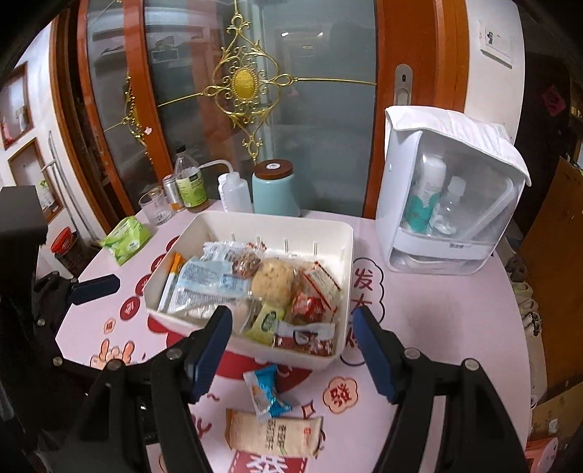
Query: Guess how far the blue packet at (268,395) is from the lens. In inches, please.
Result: Roughly 9.6 inches
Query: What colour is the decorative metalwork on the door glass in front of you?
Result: The decorative metalwork is gold.
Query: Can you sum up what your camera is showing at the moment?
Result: A white bin full of assorted packets sits on a patterned tablecloth with bottles and jars behind it, while black gripper parts show at the edges and a glass-paned wooden door stands in the background.
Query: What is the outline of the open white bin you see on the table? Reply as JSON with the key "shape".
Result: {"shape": "rectangular"}
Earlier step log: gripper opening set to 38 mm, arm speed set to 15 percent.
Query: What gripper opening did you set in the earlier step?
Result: 38 mm
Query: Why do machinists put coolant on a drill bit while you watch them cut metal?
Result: Coolant carries away heat and reduces friction, so the bit stays sharp for longer.
